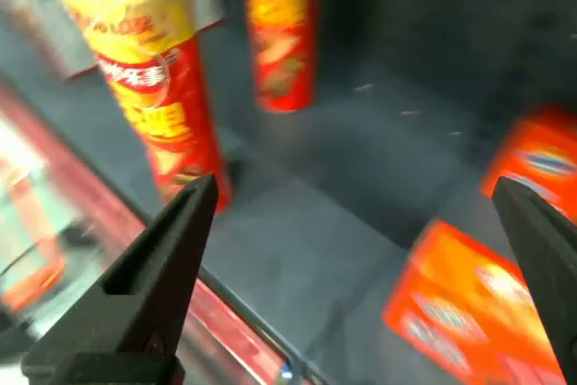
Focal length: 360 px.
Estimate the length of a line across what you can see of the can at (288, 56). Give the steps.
Physical size: about 6.6 cm
Endpoints: (253, 56), (314, 56)
Size in pixels = 314 - 253 = 61 px
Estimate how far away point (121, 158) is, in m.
0.37
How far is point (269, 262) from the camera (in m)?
0.31
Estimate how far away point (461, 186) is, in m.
0.36
